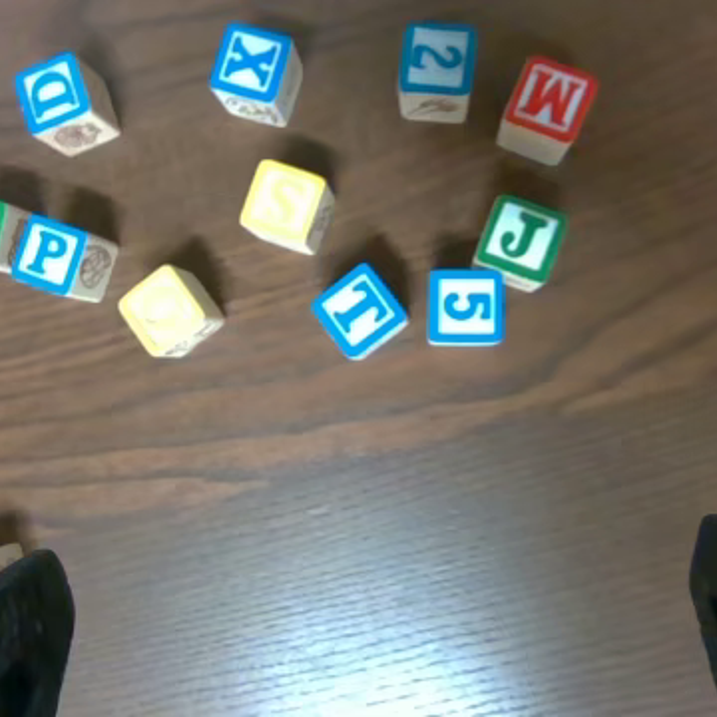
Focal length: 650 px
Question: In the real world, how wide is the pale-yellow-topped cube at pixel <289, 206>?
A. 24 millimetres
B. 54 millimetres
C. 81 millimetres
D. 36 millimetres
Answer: D. 36 millimetres

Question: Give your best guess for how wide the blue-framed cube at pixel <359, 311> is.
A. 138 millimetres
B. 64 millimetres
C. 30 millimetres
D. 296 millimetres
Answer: C. 30 millimetres

